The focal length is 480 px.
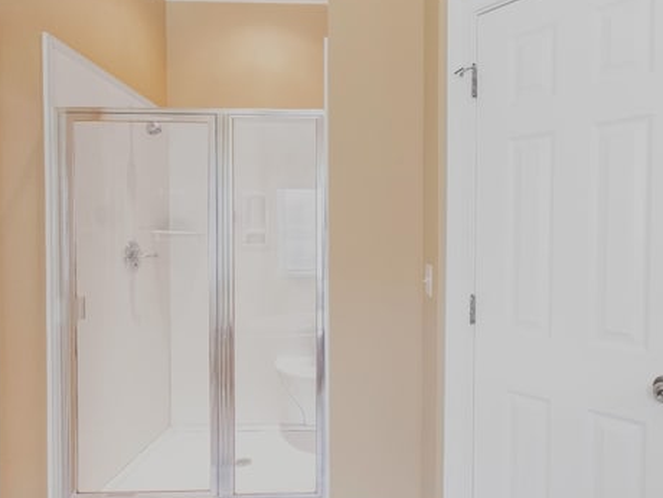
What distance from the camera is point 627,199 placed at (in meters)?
1.16

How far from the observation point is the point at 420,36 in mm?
1965

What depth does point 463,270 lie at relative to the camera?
152 centimetres

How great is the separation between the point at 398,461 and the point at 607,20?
173 cm

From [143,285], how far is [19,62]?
1.25 m

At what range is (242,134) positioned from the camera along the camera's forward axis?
7.50 feet

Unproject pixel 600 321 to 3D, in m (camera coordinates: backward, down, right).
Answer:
(-1.22, 0.19, 0.71)

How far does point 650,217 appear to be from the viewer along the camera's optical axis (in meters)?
1.12

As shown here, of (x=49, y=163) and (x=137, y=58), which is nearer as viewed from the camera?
(x=49, y=163)

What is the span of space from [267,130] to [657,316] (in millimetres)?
1763

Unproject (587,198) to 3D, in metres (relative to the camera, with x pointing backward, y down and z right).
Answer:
(-1.24, -0.13, 0.69)

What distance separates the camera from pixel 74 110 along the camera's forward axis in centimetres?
221

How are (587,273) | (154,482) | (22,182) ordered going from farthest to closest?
(154,482), (22,182), (587,273)

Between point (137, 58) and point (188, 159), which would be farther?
point (137, 58)

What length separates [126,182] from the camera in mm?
2567

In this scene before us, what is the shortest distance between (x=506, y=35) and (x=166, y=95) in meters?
2.67

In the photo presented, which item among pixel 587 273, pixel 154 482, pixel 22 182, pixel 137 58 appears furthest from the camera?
pixel 137 58

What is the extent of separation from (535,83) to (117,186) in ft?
6.66

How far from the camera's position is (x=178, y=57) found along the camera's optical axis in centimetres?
348

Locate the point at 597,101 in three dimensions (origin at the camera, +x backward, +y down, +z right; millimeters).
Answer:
(-1219, -384, 696)

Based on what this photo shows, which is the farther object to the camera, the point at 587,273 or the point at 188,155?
the point at 188,155

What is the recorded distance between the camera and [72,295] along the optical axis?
2225mm

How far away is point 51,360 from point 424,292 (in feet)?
5.24
